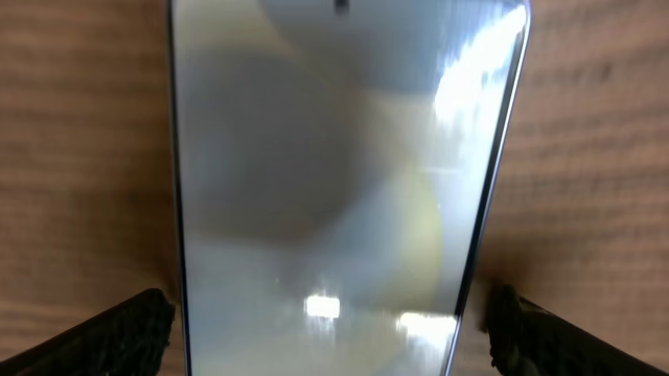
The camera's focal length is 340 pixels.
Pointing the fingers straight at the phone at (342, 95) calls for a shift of 0.2 centimeters right and 5.8 centimeters up.
